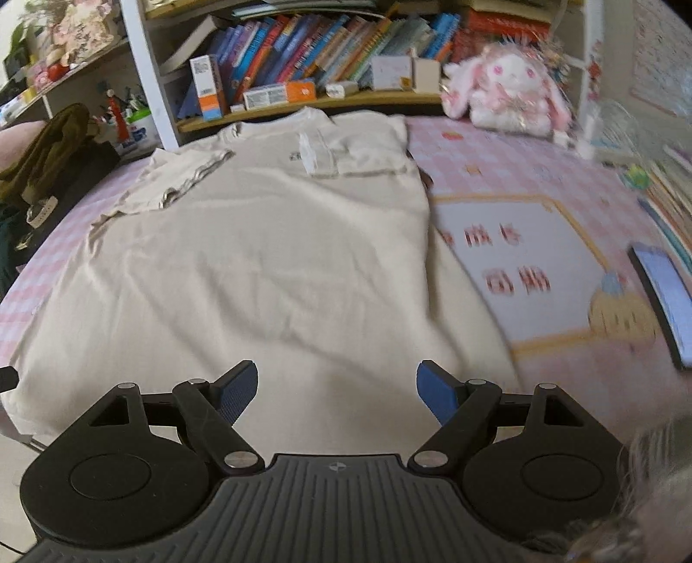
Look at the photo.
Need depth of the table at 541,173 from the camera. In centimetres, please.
37 cm.
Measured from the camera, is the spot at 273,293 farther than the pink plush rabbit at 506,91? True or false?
False.
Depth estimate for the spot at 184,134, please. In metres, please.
0.61 m.
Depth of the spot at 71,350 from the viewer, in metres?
0.24 m.
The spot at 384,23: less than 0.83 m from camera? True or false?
True.
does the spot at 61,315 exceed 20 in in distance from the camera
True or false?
False.
